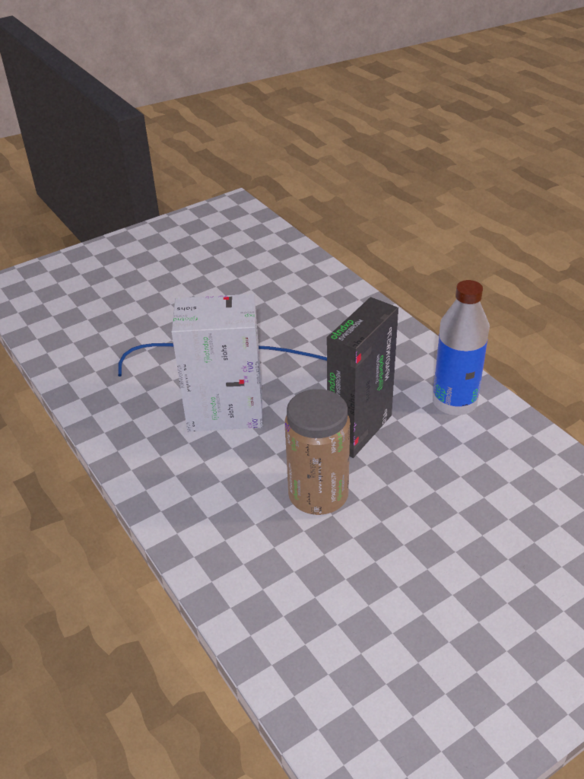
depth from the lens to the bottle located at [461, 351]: 1.00 m
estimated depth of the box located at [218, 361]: 0.98 m
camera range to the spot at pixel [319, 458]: 0.88 m
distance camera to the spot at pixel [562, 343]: 2.16 m
